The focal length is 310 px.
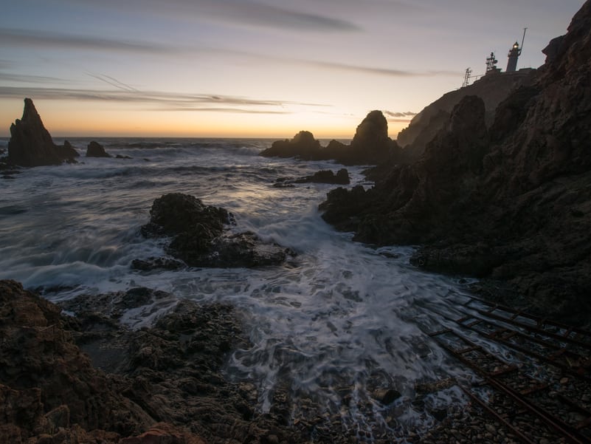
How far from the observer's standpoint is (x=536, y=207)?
381 inches

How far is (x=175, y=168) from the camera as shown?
36890mm

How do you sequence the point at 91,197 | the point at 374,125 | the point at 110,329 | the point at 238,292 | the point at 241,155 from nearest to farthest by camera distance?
the point at 110,329, the point at 238,292, the point at 91,197, the point at 374,125, the point at 241,155

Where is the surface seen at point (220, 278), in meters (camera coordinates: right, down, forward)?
(-2.35, 1.76, 9.47)

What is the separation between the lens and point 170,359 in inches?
209

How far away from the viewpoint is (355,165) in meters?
40.7

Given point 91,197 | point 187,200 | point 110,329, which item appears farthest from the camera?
point 91,197

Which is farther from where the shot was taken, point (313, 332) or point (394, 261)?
point (394, 261)

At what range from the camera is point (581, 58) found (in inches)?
455

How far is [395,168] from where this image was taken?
17.3m

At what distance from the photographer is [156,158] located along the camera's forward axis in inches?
2022

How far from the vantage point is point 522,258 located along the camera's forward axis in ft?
28.5

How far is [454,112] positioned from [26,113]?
162ft

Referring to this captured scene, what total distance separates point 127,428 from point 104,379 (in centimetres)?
59

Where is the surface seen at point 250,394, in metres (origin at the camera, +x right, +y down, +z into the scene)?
(-0.74, 2.80, 4.97)

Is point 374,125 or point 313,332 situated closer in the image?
point 313,332

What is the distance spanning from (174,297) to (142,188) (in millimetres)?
19355

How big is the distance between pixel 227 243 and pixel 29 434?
29.8 ft

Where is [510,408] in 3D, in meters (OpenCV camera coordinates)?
(3.24, 2.81, 4.76)

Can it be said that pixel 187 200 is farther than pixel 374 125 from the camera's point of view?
No

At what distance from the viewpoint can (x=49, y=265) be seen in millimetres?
9983

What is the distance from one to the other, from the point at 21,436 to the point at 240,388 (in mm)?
3330

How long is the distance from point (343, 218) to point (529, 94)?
9.69 m
